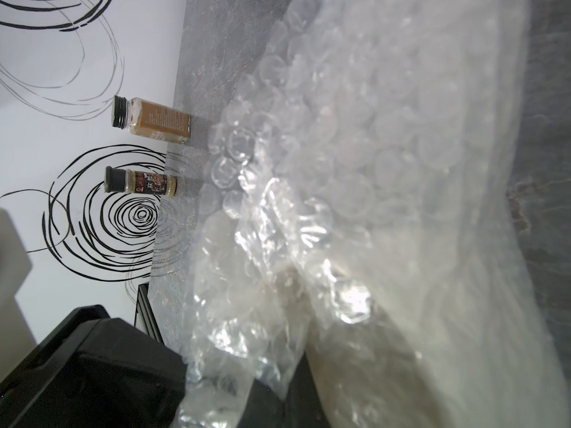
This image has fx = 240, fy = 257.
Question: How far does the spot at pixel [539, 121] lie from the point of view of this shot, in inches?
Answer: Approximately 4.0 in.

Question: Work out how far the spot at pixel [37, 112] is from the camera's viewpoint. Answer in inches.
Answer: That's 16.5 in.

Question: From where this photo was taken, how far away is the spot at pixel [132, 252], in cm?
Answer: I'd estimate 58.5 cm.

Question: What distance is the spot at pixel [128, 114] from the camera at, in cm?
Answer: The spot at pixel [128, 114] sits about 34.5 cm away.

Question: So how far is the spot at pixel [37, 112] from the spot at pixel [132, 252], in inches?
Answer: Roughly 12.3 in in a straight line.

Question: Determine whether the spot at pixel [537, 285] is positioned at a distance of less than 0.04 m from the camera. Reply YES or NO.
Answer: NO

